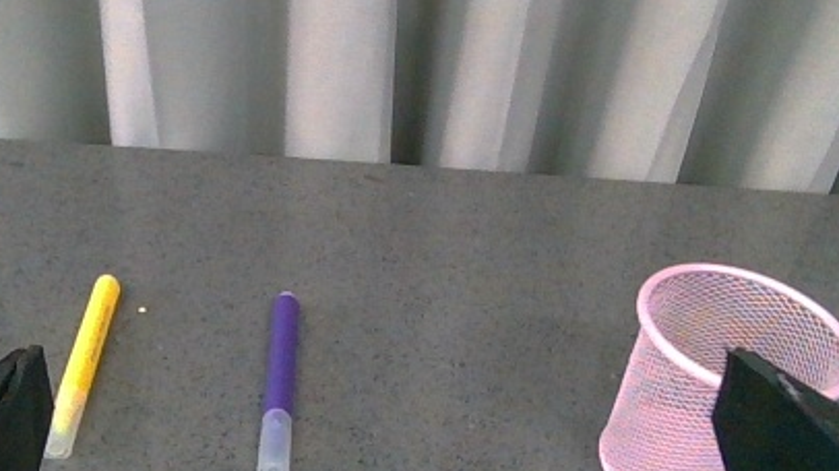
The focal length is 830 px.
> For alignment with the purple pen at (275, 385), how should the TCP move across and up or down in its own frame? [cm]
Left by 2.1 centimeters, down by 23.4 centimeters.
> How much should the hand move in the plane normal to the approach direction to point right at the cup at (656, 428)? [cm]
Right by 15.1 centimeters, down by 20.0 centimeters.
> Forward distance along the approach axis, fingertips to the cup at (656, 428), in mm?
191 millimeters.
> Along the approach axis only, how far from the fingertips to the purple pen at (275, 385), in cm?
25.9 centimeters.
